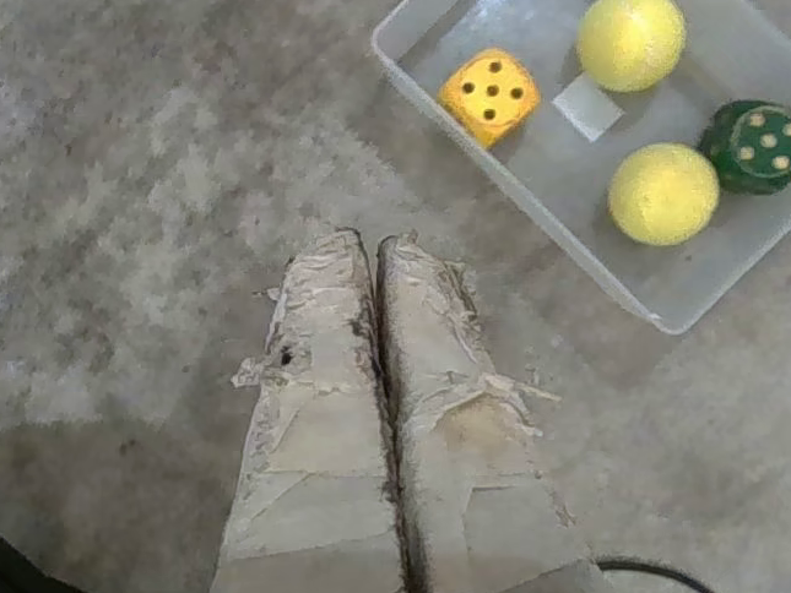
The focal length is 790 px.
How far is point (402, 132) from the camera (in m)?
0.56
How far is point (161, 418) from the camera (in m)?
0.57
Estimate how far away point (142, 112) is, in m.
0.57
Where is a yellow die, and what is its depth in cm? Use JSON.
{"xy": [487, 97], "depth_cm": 50.4}
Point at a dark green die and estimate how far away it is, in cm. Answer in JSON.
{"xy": [754, 140], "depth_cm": 49.2}
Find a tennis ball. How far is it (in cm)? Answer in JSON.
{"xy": [634, 26], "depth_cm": 49.0}
